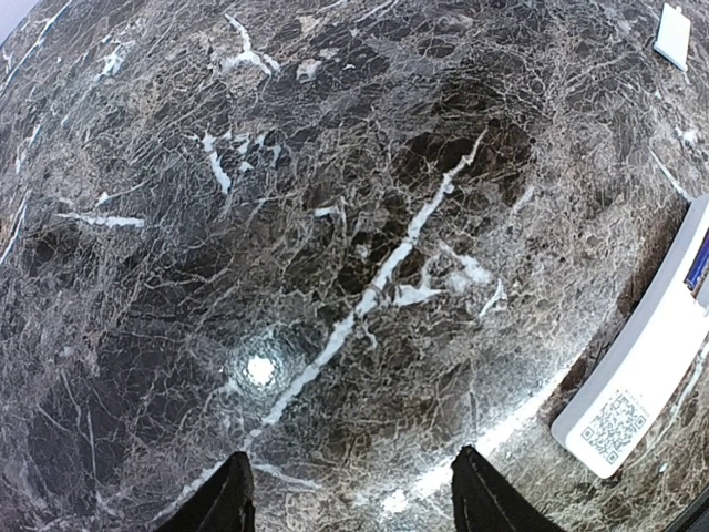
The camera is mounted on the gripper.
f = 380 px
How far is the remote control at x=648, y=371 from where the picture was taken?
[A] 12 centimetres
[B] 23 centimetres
A
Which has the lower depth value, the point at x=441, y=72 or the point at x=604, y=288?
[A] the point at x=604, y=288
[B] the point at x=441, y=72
A
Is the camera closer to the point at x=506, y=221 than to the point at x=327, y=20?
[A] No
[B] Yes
B
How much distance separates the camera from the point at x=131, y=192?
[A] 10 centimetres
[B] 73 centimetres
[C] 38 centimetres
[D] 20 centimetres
D
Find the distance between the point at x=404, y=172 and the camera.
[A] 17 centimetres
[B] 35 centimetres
A
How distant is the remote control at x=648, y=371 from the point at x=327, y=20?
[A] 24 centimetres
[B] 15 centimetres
A
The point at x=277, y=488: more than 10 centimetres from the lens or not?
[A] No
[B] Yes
B
